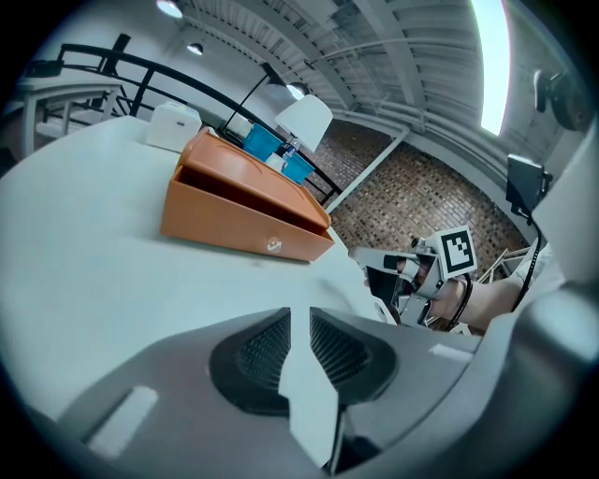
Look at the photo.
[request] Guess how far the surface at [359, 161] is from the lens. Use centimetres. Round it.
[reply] 245cm or so.
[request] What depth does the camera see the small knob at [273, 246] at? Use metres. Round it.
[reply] About 0.17m.
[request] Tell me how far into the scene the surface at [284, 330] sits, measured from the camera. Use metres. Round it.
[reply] I'd estimate 0.09m.
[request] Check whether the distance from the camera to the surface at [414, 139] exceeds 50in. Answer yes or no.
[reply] yes
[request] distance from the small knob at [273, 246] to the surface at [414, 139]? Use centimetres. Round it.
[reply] Approximately 320cm.
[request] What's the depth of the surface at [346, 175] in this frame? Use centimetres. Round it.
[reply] 257cm.
